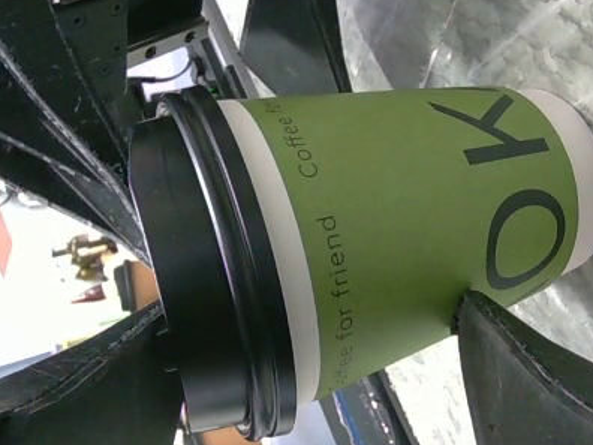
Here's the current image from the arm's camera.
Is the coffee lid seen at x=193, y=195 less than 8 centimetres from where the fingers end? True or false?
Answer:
true
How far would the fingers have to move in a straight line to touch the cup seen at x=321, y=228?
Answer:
approx. 3.5 centimetres
